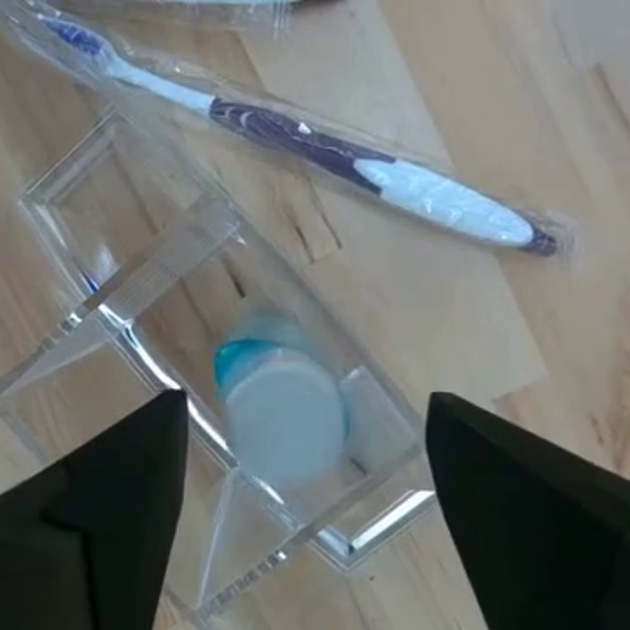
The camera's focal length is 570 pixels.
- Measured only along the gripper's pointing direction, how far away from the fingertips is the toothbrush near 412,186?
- Approx. 87 mm
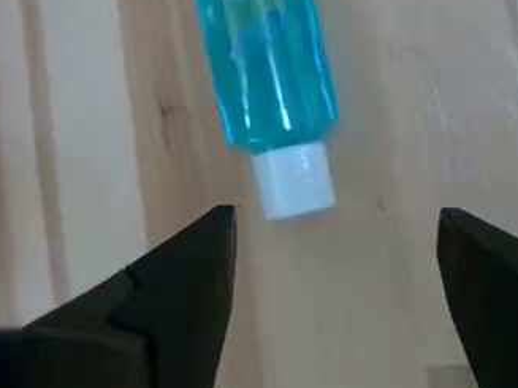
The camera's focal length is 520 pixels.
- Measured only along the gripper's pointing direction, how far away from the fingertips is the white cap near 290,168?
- Approx. 41 mm
